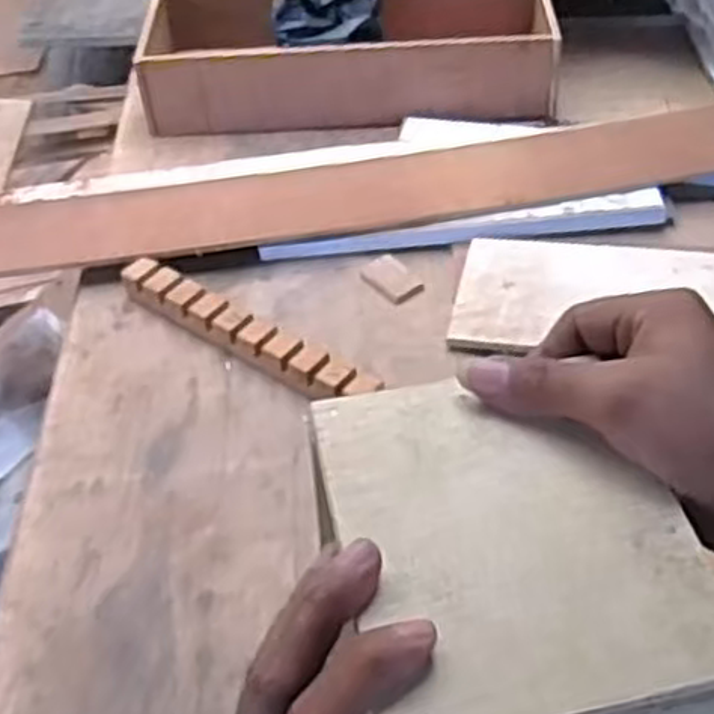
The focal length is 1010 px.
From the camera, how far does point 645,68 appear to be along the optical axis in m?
1.490

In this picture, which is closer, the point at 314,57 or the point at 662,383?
the point at 662,383

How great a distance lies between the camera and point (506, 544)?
1.163 feet

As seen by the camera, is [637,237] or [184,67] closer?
[637,237]

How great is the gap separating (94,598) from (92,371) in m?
0.275

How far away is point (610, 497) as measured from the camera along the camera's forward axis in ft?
1.208

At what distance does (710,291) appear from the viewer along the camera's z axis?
3.445 ft

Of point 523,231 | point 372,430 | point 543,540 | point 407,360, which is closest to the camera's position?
point 543,540

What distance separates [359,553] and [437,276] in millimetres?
840

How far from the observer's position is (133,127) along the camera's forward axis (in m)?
1.394

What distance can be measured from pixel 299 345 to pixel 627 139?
483mm

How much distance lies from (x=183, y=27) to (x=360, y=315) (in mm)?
599

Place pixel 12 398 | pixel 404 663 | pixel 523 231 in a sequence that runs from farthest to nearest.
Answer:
pixel 12 398, pixel 523 231, pixel 404 663

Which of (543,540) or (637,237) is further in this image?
(637,237)

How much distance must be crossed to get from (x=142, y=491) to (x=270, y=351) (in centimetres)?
19.1

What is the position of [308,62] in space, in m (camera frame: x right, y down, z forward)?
(-0.065, -0.394, 1.360)

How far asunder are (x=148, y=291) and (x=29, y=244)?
0.559 ft

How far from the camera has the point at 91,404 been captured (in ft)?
3.435

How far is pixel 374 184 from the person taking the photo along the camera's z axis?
123.5cm

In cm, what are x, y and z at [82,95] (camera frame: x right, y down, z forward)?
(-59.9, -57.2, 225.9)

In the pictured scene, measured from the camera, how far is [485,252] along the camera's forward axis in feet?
3.780

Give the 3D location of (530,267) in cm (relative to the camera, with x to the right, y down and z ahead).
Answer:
(19.6, -10.1, 112.8)

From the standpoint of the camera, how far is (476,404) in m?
0.405
